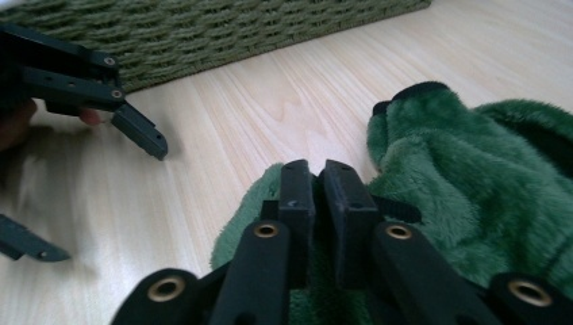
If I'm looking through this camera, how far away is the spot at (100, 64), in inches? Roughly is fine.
7

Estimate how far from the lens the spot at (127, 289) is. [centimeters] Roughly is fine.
16

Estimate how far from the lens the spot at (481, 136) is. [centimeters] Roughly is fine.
15

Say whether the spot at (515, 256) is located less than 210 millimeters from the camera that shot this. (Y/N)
Y

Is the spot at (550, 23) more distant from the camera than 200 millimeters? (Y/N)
Y

